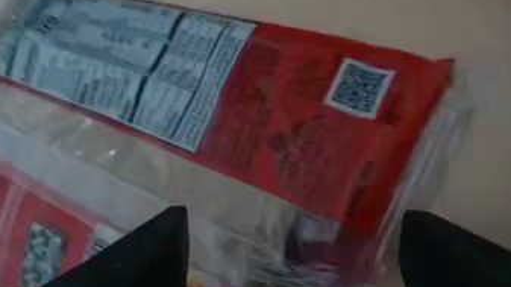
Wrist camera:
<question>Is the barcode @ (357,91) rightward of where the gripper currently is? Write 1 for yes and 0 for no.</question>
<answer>1</answer>
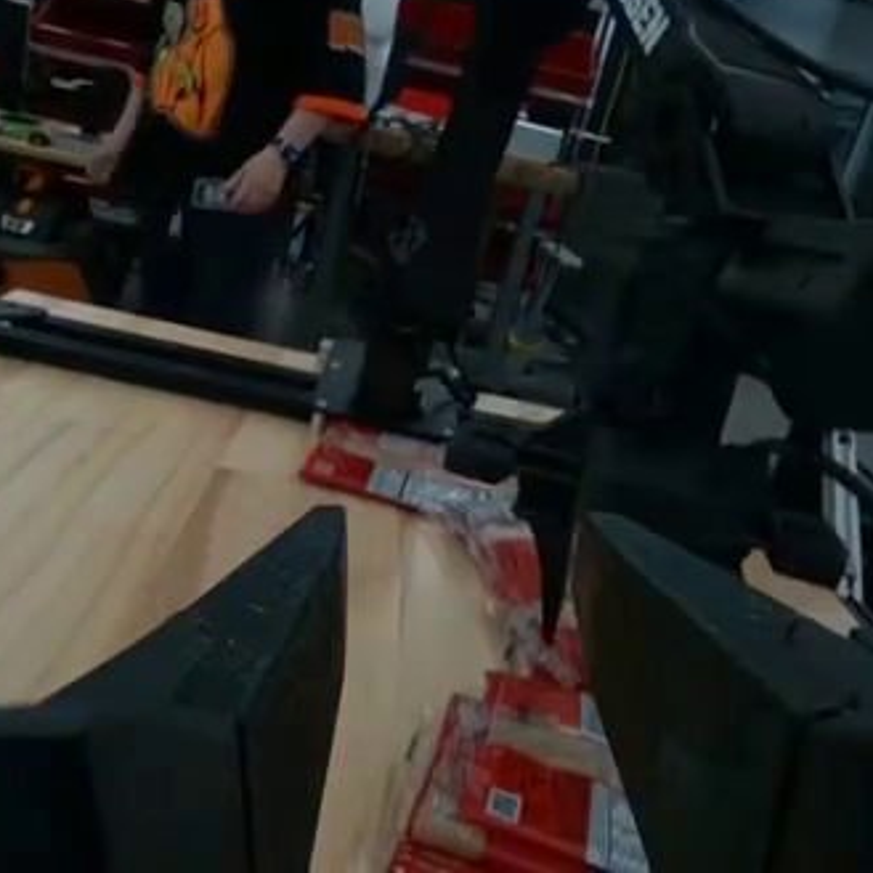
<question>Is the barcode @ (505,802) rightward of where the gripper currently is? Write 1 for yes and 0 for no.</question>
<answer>1</answer>
